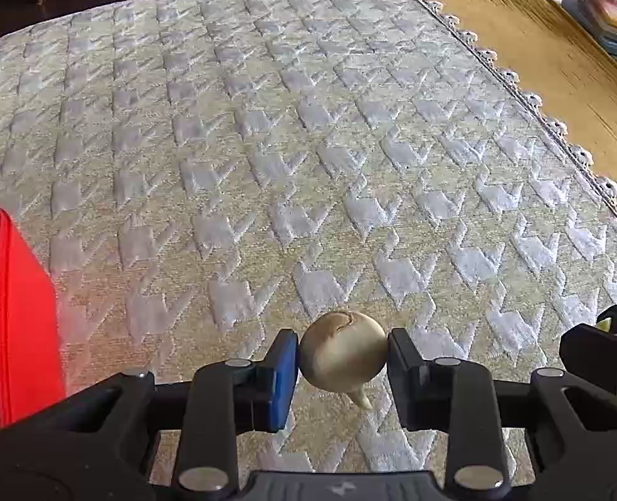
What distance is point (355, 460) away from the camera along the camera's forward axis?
18.9cm

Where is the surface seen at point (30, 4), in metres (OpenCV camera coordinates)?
(-1.103, -0.928, 1.406)

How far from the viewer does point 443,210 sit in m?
0.275

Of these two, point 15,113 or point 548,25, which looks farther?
point 548,25

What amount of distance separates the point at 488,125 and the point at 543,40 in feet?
0.671

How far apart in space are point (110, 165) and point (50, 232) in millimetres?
61

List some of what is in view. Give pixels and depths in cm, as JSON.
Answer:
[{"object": "beige garlic-shaped toy", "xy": [341, 357], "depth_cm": 14.1}, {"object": "quilted mat", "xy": [284, 137], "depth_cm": 30.5}, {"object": "red box", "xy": [24, 306], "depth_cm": 17.8}]

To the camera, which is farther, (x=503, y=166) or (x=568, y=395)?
(x=503, y=166)

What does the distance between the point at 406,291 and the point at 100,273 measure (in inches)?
6.47

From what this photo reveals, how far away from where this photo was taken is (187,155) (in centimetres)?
29.1

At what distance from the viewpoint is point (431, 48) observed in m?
0.385

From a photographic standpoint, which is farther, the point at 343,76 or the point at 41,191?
the point at 343,76

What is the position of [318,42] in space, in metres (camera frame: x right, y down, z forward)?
(0.007, -0.179, 0.379)

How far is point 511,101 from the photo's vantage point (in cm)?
34.9

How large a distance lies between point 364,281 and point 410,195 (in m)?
0.070

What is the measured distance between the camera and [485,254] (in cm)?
25.7

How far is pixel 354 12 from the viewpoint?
41.9 centimetres

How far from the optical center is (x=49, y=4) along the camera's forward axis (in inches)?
55.26
